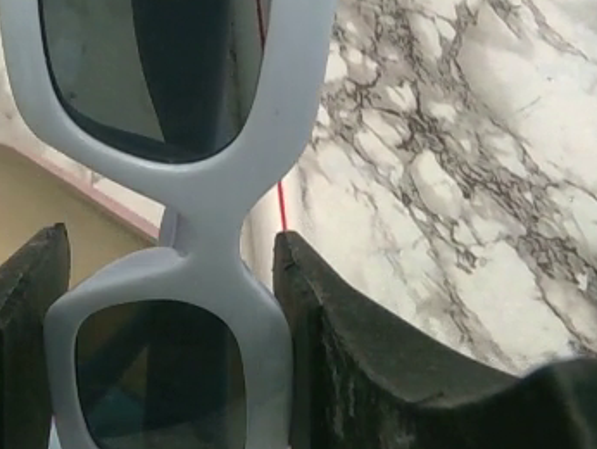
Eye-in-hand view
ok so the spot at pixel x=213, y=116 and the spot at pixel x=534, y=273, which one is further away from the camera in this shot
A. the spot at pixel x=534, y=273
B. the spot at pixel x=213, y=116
A.
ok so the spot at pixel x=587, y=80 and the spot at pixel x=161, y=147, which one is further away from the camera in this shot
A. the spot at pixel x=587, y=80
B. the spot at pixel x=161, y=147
A.
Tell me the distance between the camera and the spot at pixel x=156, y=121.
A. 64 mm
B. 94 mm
B.
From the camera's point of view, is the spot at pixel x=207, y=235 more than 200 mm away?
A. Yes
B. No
B.
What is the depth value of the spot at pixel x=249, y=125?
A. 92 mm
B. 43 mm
A.
